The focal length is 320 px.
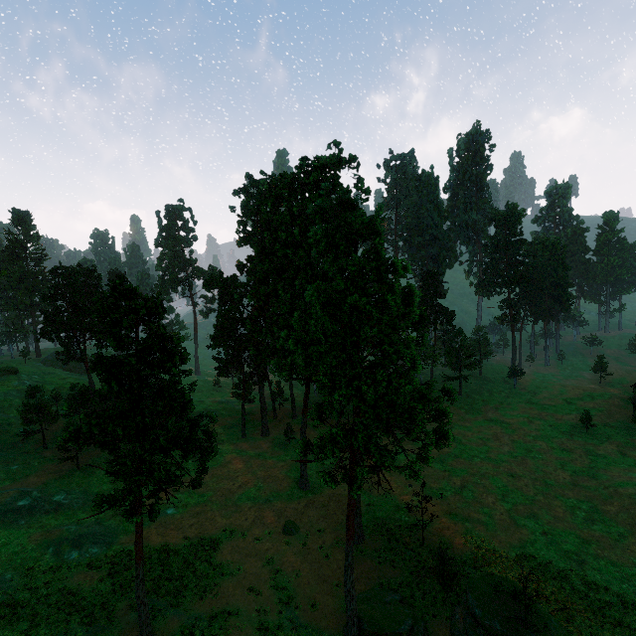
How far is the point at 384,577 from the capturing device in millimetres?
27281

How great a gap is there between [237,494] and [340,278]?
1247 inches

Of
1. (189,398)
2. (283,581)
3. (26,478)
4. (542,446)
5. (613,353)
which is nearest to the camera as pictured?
(189,398)

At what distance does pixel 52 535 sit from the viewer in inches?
1115

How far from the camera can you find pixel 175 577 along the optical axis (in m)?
26.3

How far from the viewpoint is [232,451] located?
46.5 meters

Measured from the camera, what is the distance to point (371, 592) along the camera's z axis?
25297 mm

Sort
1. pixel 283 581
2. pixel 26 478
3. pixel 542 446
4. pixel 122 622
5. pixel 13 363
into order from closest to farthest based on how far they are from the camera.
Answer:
1. pixel 122 622
2. pixel 283 581
3. pixel 26 478
4. pixel 542 446
5. pixel 13 363

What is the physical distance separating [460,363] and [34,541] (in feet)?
213

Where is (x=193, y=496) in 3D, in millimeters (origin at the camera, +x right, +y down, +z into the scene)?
(-14327, 20492, 36531)

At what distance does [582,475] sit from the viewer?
39125 millimetres

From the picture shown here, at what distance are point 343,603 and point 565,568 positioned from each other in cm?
1911

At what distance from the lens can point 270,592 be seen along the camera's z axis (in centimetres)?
2566

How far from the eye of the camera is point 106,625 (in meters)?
22.3

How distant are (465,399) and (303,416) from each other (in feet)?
132

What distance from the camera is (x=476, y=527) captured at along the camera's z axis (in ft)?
105

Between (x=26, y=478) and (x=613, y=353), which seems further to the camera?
(x=613, y=353)

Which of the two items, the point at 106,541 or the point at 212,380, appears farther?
the point at 212,380

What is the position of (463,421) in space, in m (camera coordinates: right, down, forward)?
(25.55, 18.23, 55.81)

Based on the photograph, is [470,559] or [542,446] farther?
[542,446]

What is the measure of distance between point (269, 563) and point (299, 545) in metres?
3.32

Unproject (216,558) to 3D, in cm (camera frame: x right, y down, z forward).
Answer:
(-919, 2174, 2869)

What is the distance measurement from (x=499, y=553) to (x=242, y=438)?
1436 inches
